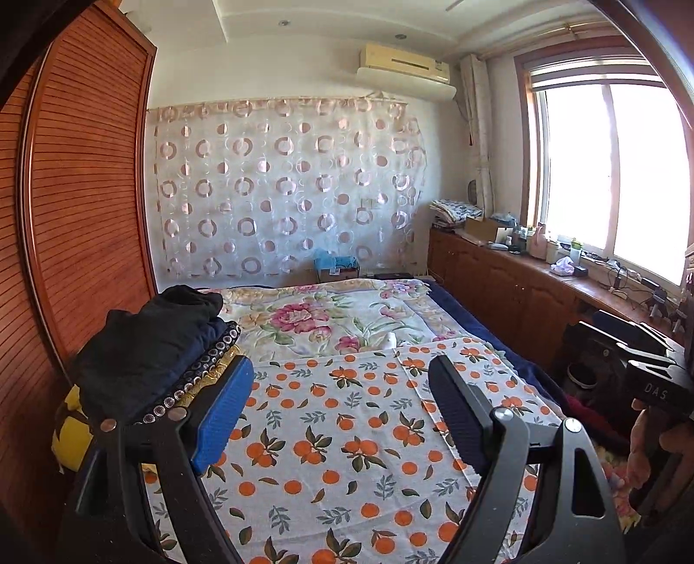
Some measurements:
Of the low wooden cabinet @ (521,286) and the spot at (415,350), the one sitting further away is the low wooden cabinet @ (521,286).
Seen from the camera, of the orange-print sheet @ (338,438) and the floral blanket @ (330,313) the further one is the floral blanket.
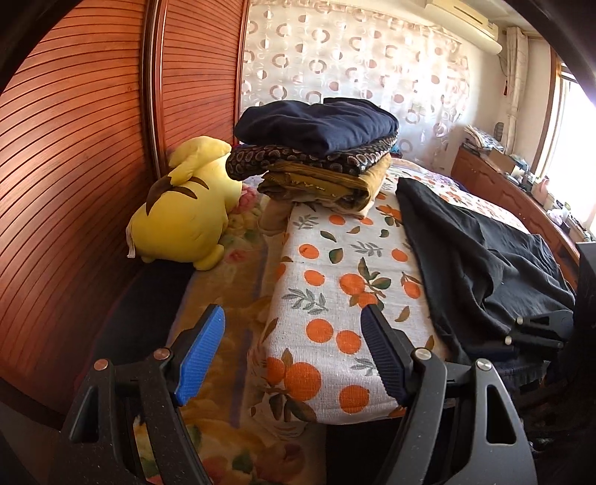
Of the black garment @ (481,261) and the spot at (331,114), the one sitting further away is the spot at (331,114).
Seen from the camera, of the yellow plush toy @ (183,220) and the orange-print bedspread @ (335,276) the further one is the yellow plush toy.
